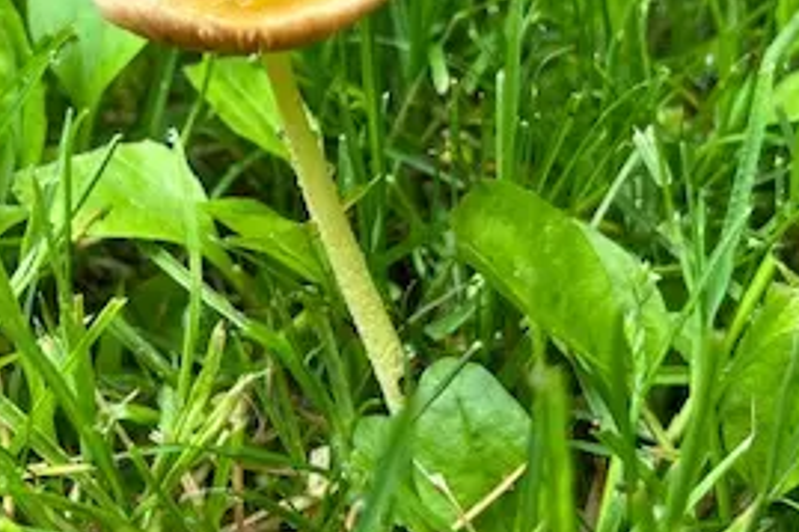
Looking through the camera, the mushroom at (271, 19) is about 32.7cm away.
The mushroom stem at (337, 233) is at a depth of 34.6cm.
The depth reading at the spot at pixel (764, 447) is 34.0cm.
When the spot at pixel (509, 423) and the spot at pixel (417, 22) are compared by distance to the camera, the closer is the spot at pixel (509, 423).
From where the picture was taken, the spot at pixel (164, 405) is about 35.4cm away.
